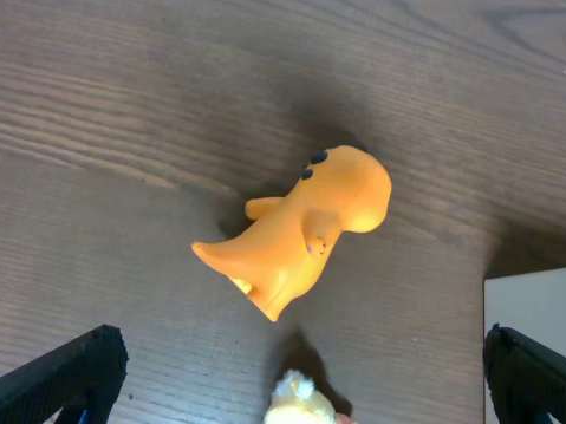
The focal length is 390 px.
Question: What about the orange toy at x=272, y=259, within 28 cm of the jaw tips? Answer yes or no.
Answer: yes

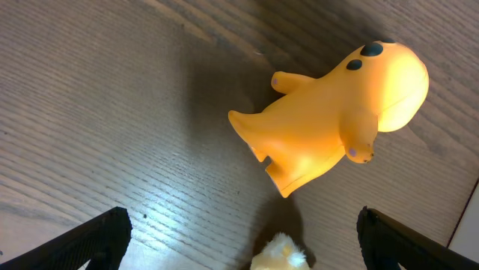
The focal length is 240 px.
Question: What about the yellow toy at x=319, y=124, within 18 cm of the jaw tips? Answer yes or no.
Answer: yes

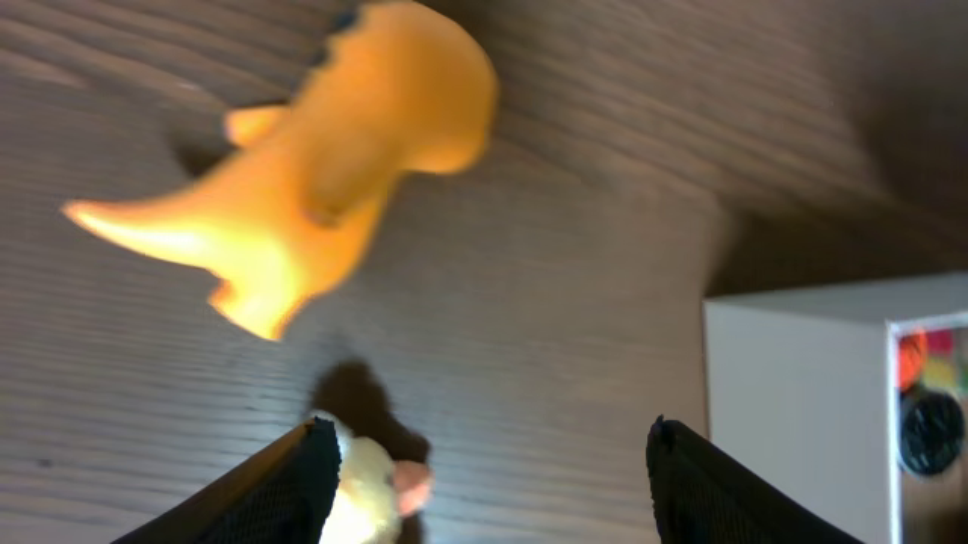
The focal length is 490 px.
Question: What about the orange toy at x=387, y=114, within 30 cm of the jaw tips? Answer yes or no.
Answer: yes

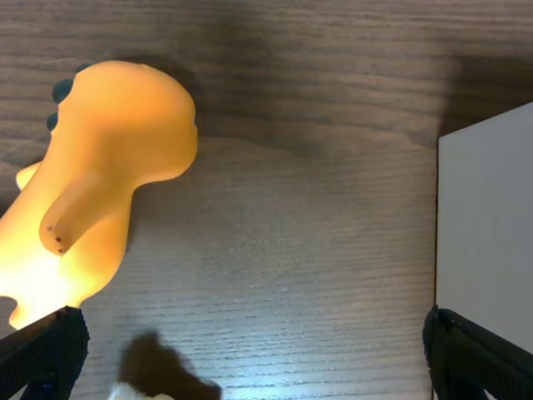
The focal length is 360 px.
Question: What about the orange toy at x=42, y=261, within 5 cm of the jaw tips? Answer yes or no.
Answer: no

